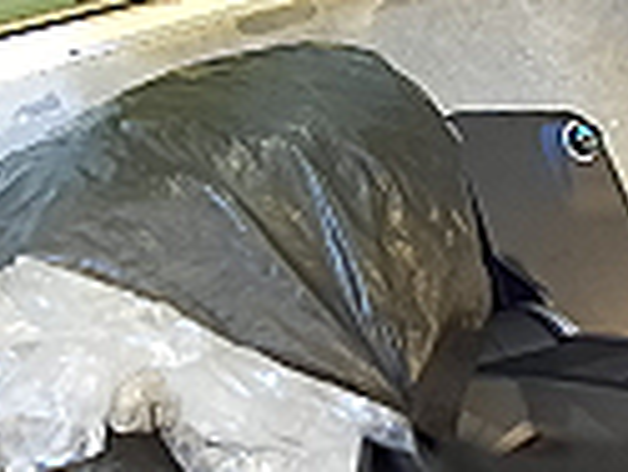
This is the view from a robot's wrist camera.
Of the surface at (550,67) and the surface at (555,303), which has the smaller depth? surface at (555,303)
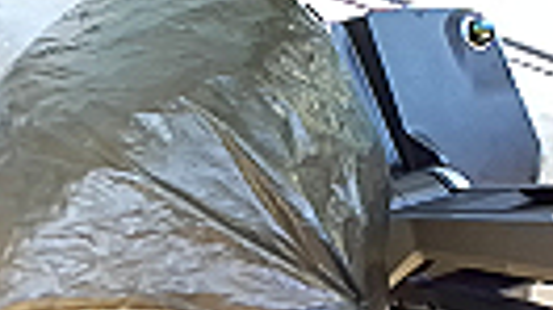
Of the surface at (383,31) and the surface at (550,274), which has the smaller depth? surface at (550,274)
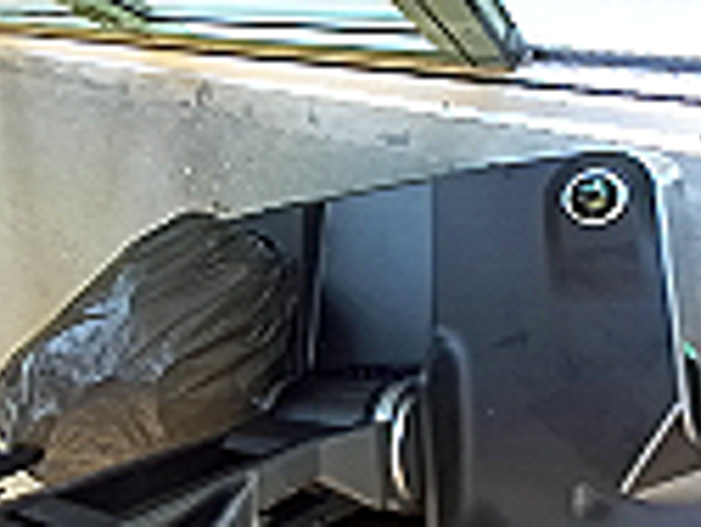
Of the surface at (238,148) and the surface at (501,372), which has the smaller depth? surface at (501,372)
